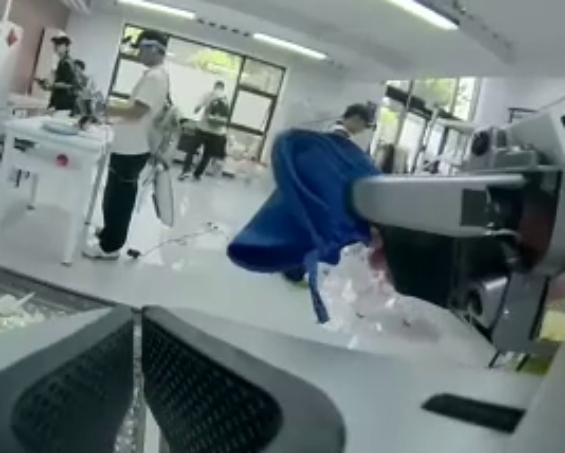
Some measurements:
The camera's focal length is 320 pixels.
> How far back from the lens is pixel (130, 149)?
1.73 metres or so.
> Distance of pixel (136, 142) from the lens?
That's 1.73 metres.
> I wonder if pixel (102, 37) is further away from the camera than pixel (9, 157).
yes
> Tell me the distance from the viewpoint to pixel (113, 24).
Estimated at 3.71 metres.
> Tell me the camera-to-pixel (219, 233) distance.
The depth is 3.25 metres.
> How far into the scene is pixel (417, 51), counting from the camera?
4.63 metres.
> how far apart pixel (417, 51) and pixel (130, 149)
About 4.66 metres, straight-line.
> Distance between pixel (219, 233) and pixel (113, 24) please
Looks like 3.61 metres.
